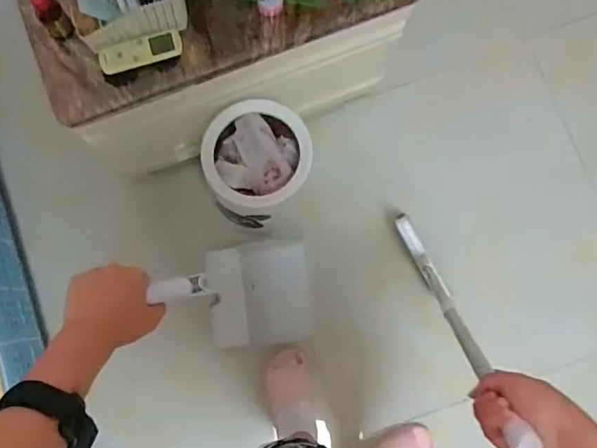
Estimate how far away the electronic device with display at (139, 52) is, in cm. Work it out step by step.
Endpoints: (98, 63), (181, 40)
Physical span ≈ 14.7 cm
Apparent span = √((181 - 98)² + (63 - 40)²) = 86 px
Focal length ≈ 510 px
Depth = focal length · physical span / apparent span = 510 · 14.7 / 86 = 87.2 cm
